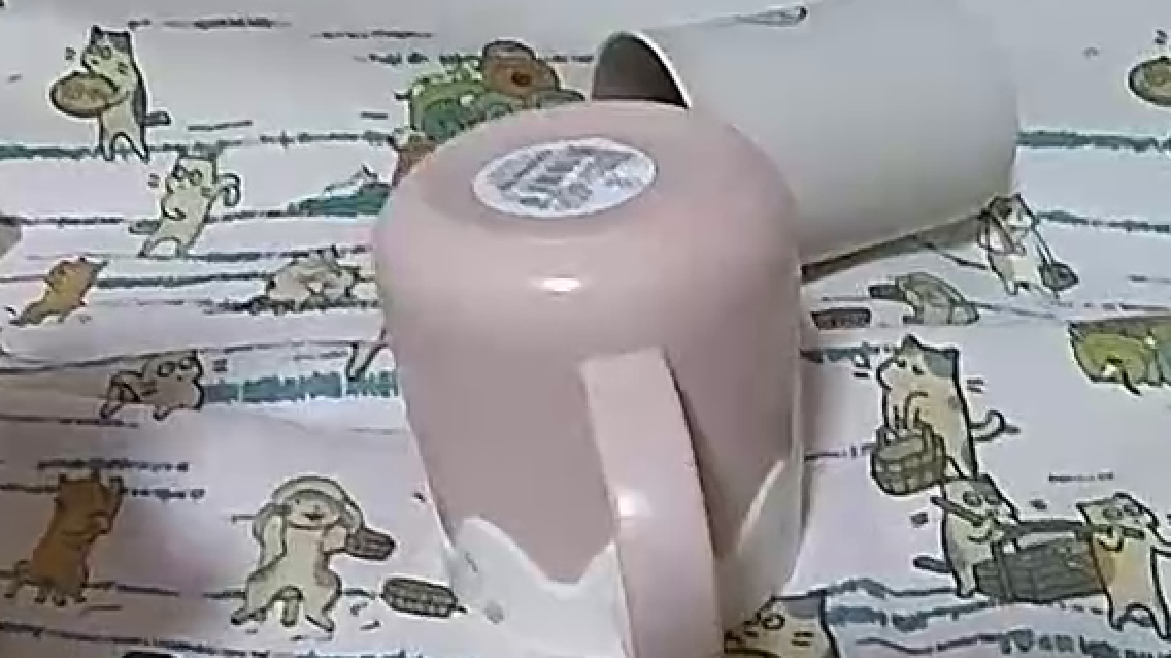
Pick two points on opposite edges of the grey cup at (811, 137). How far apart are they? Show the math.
Actual size ≈ 7.2 cm
Endpoints: (790, 13), (833, 261)
Apparent size = sqrt((833 - 790)^2 + (261 - 13)^2) = 252 px
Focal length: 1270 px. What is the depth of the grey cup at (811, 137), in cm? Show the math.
Depth = focal length * actual size / apparent size = 1270 * 7.2 / 252 = 36.3 cm
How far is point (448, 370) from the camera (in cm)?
22.8
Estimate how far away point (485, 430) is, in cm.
22.9
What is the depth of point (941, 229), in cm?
41.1
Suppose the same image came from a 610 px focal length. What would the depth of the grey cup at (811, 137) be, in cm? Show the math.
Depth = focal length * actual size / apparent size = 610 * 7.2 / 252 = 17.4 cm
